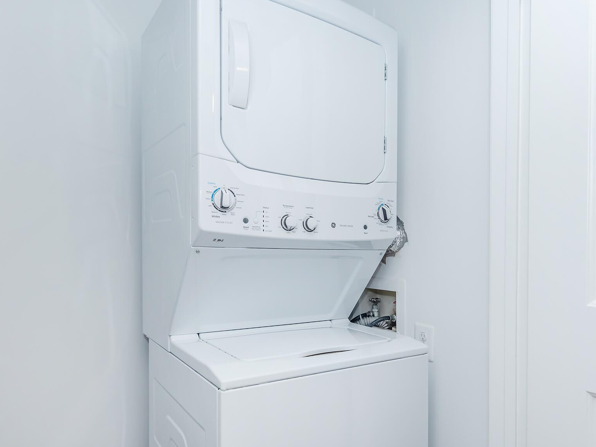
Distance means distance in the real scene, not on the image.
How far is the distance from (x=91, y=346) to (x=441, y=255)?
4.36 ft

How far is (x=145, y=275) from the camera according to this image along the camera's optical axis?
163cm

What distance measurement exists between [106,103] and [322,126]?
0.90 m

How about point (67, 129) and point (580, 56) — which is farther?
point (67, 129)

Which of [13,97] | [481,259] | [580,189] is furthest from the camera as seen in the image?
[13,97]

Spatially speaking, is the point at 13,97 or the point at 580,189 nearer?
the point at 580,189

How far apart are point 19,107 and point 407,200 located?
1.39 metres

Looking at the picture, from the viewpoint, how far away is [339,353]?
1.24m

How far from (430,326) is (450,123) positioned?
0.69 m

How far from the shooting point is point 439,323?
1443mm

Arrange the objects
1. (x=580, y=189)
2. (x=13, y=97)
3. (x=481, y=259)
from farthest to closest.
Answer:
(x=13, y=97)
(x=481, y=259)
(x=580, y=189)

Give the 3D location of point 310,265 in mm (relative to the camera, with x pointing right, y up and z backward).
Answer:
(46, -144, -1485)

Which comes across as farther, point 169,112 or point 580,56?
point 169,112

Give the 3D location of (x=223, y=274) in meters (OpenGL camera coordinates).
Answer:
(-0.22, -0.16, -1.35)

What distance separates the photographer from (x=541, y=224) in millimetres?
1086

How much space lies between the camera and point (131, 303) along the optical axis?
1.77m

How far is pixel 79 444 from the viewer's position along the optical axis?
5.40 feet

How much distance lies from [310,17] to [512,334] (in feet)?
3.63

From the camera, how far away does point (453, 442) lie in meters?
1.37

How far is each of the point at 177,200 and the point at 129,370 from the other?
2.76ft

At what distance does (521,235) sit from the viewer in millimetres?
1148

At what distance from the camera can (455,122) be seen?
1434 mm

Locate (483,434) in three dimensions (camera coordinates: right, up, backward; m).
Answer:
(0.57, -0.64, -1.26)
